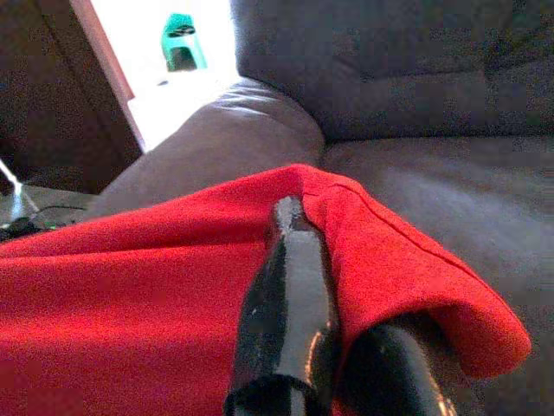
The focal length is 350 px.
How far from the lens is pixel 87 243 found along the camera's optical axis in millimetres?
115

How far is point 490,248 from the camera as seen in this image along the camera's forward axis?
1.450 feet

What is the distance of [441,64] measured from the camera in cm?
64.7

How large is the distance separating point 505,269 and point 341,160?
0.338m

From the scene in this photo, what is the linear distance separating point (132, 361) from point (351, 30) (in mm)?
700

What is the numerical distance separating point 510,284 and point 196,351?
1.428 feet

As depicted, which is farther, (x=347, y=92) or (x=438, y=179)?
(x=347, y=92)

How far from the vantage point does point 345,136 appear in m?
0.734

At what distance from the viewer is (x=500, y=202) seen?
499 mm

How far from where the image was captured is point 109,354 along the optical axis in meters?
0.095

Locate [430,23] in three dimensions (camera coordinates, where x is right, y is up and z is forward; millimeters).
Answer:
(275, 320, 628)

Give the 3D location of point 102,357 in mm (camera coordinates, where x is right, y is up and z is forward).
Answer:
(-49, -44, 96)

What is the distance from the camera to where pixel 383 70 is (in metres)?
0.672

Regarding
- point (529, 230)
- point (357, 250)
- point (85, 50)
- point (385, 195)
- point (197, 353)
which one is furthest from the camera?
point (85, 50)

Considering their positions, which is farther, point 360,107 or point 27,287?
point 360,107

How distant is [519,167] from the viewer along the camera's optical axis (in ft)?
1.843

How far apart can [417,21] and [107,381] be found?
72.0cm

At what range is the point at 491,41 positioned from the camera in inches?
24.38

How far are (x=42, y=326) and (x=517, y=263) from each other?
19.02 inches

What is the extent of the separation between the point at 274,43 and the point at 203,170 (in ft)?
1.170

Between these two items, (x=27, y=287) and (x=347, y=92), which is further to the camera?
(x=347, y=92)

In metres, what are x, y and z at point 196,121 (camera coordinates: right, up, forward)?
(-0.151, 0.145, 0.636)

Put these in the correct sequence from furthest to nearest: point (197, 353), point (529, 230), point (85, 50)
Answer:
point (85, 50)
point (529, 230)
point (197, 353)
